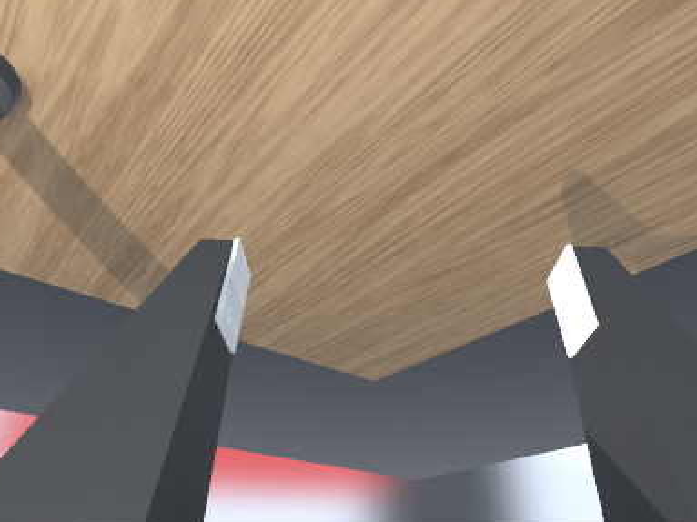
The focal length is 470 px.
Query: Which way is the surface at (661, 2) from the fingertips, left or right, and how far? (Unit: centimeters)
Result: 21 centimeters right
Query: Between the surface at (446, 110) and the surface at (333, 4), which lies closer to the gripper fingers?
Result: The surface at (333, 4)
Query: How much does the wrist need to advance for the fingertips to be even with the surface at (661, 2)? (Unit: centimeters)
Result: About 28 centimeters
